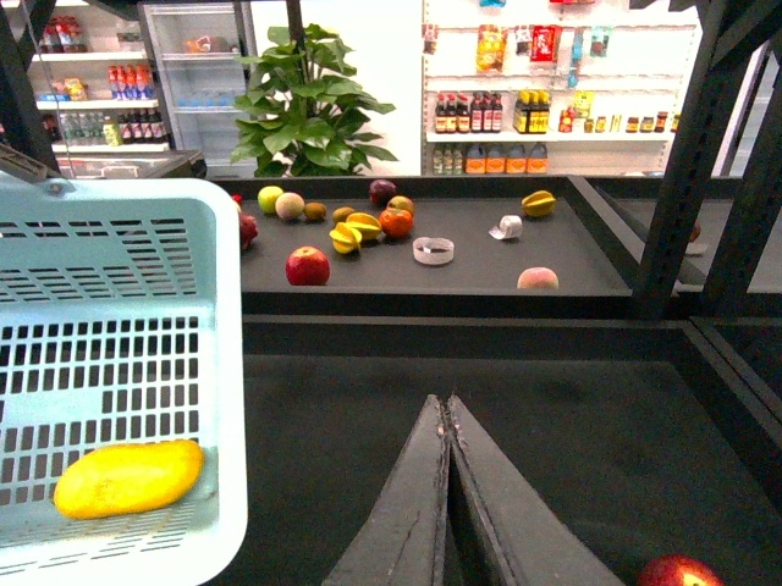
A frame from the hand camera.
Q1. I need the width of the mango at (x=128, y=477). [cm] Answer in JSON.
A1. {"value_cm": 6.2}

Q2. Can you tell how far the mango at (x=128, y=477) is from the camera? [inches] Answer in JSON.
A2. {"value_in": 16.5}

